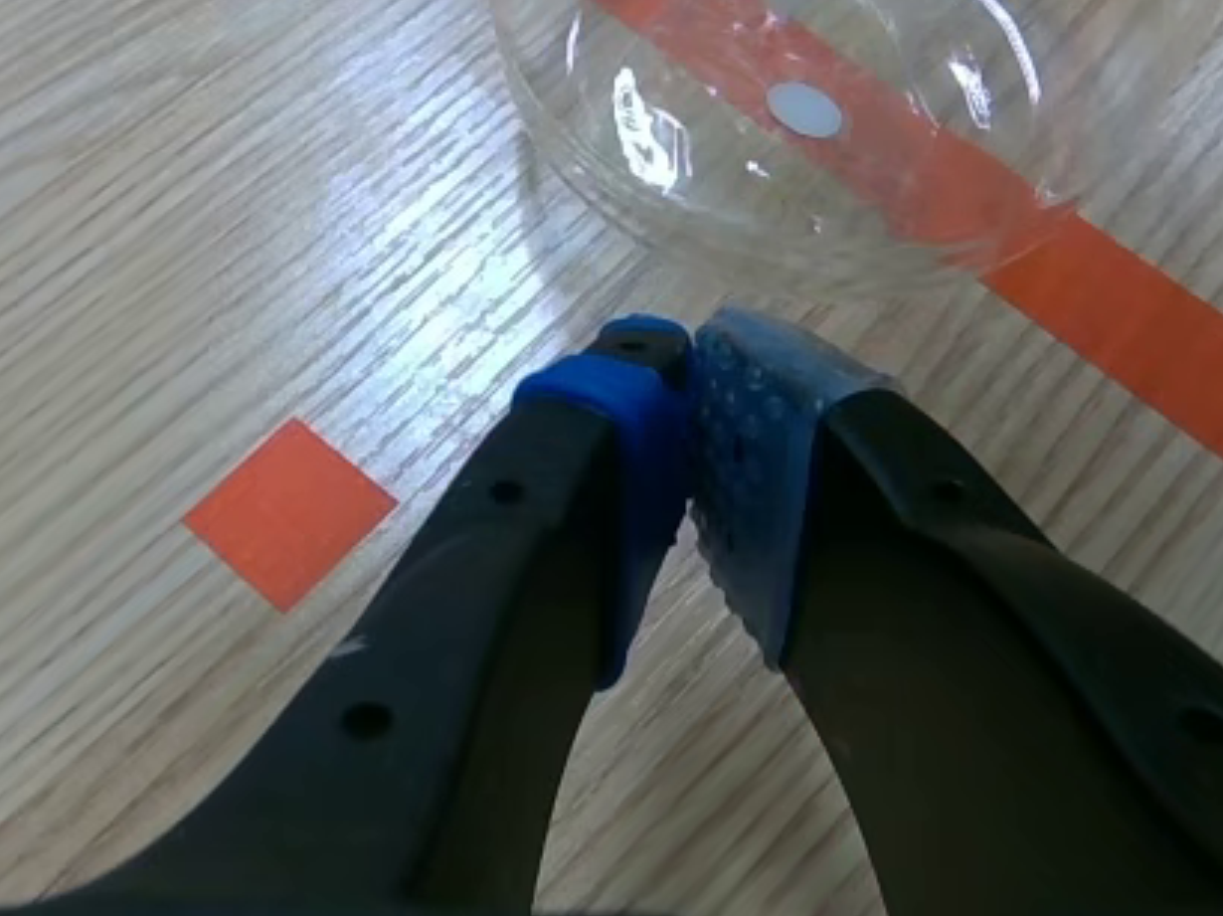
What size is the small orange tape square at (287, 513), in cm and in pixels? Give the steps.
Physical size ~ 2.0 cm
Opposite edges: (232, 569), (344, 458)
Apparent size = sqrt((344 - 232)**2 + (569 - 458)**2) = 158 px
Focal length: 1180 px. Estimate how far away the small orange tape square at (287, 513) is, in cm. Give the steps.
Depth = focal length * physical size / apparent size = 1180 * 2.0 / 158 = 14.9 cm
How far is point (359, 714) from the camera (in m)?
0.07
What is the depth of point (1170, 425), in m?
0.16
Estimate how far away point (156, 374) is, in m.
0.16
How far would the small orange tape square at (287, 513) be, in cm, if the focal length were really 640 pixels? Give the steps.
Depth = focal length * physical size / apparent size = 640 * 2.0 / 158 = 8.1 cm
